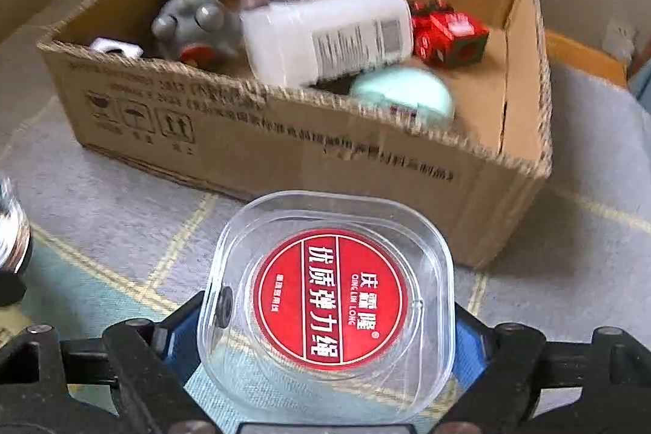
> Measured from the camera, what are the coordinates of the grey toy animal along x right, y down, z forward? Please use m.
-0.079, -0.102, 0.251
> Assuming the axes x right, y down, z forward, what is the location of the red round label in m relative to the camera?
0.001, 0.025, 0.113
